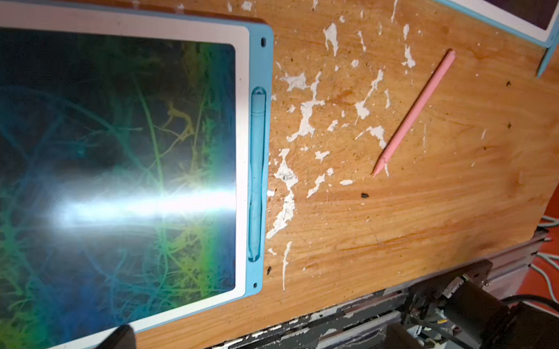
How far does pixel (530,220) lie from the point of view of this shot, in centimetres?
Its depth is about 49.2 centimetres.
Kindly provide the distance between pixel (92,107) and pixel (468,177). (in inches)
Approximately 15.0 inches.
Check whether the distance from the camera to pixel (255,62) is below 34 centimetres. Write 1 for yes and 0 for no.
1
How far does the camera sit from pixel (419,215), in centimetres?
Approximately 31.4 centimetres.
